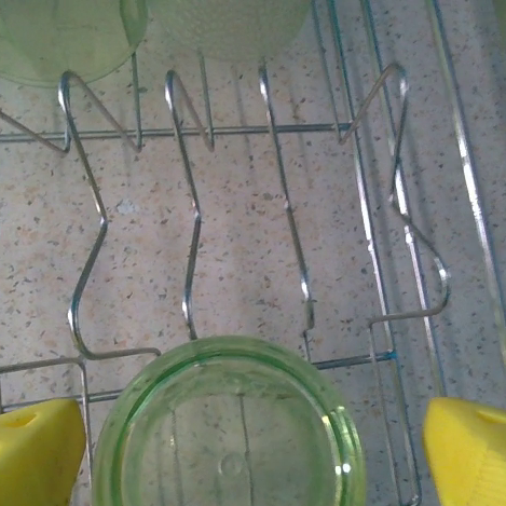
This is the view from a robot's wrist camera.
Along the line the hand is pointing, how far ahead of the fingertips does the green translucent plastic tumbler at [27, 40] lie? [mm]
118 mm

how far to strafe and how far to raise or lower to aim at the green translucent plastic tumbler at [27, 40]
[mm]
88 mm left and 78 mm up

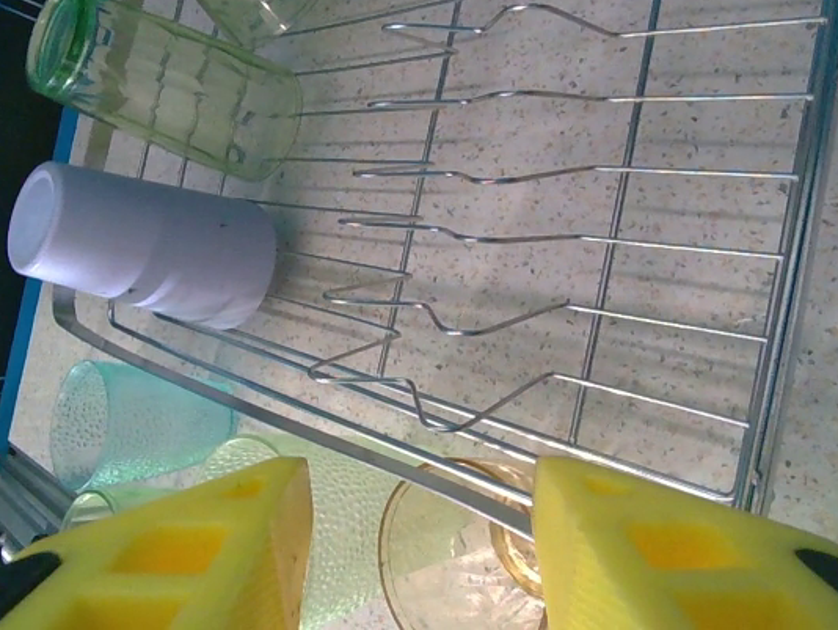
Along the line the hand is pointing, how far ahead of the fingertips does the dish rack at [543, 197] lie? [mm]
224 mm

